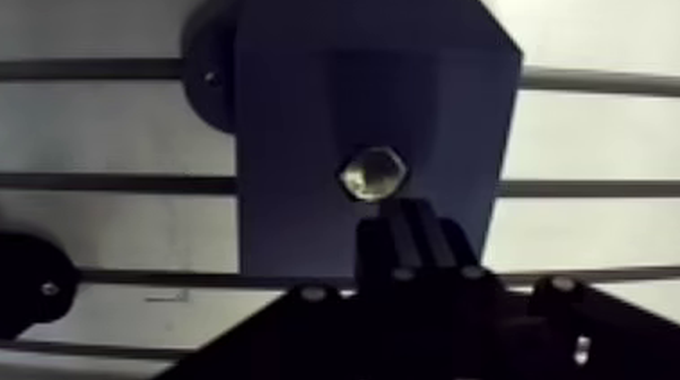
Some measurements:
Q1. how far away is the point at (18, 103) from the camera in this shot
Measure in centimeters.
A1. 24.3 cm

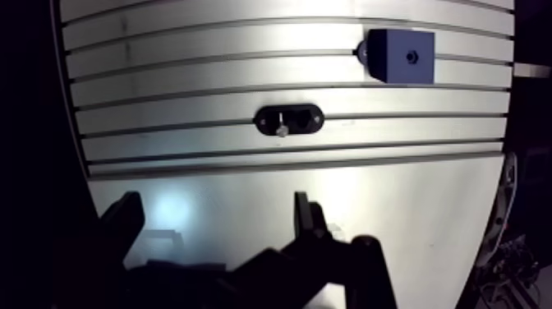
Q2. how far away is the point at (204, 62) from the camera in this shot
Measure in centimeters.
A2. 44.7 cm

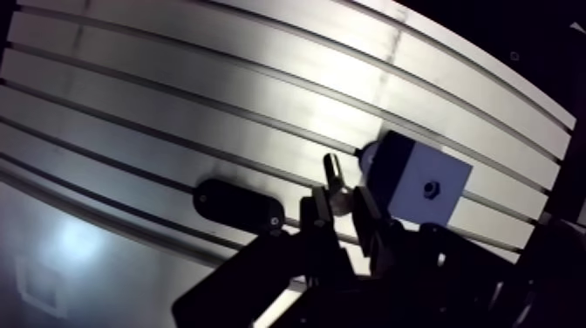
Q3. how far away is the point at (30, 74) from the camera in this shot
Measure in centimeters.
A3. 31.9 cm

